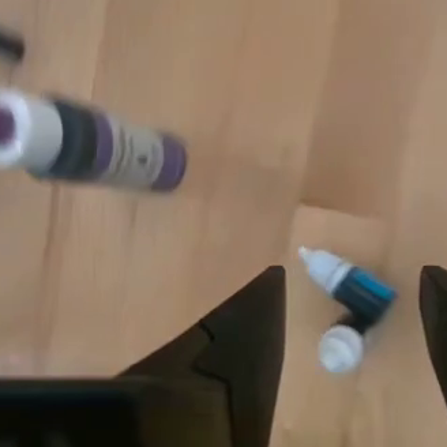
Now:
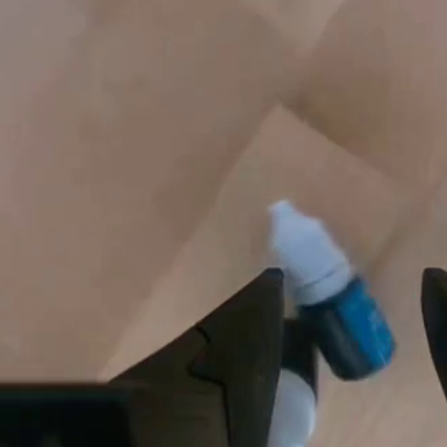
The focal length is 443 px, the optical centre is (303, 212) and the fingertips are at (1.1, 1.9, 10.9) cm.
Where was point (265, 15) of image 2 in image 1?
[276, 166]
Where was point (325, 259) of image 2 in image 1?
[331, 263]
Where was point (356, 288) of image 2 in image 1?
[354, 273]
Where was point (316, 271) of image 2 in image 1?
[329, 271]
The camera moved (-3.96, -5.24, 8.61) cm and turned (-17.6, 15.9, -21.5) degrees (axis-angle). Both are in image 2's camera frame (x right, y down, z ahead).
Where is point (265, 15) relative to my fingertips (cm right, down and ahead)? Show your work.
Same point in image 1: (276, 166)
Lens distortion: small
With the camera's turn undone = (276, 166) rotated by (17.6, -15.9, 21.5) degrees = (191, -18)
Parallax in x = 191 - 265 = -74 px
Pixels from centre = 191 - 303 = -112 px
Depth = (focal length * move right - pixels from centre * move ahead) / parallax = (443 * (-3.96) - (-112) * 8.61) / (-74) = (-1754.28 - (-964.32)) / (-74) = -789.96 / (-74) = 10.7 cm
Right of the camera = (x - centre x) * depth / focal length = (265 - 303) * 10.7 / 443 = -0.9 cm
Down from the camera = (y - centre y) * depth / focal length = (15 - 212) * 10.7 / 443 = -4.8 cm
From the fingertips = (right, down, depth) - fingertips = (-0.9, -4.8, 10.7) - (1.1, 1.9, 10.9) = (-2.0, -6.7, -0.2) cm
Between the fingers? no
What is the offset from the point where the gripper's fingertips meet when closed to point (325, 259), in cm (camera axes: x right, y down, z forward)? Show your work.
Same point in image 1: (331, 263)
Lens distortion: small
With the camera's turn undone = (331, 263) rotated by (17.6, -15.9, 21.5) degrees = (213, 111)
Parallax in y = 111 - 259 = -148 px
Pixels from centre = 111 - 212 = -101 px
Depth = (focal length * move down - pixels from centre * move ahead) / parallax = (443 * (-5.24) - (-101) * 8.61) / (-148) = (-2321.32 - (-869.61)) / (-148) = -1451.71 / (-148) = 9.8 cm
Right of the camera = (x - centre x) * depth / focal length = (325 - 303) * 9.8 / 443 = 0.5 cm
Down from the camera = (y - centre y) * depth / focal length = (259 - 212) * 9.8 / 443 = 1.0 cm
From the fingertips = (right, down, depth) - fingertips = (0.5, 1.0, 9.8) - (1.1, 1.9, 10.9) = (-0.6, -0.9, -1.1) cm
Between the fingers? maybe
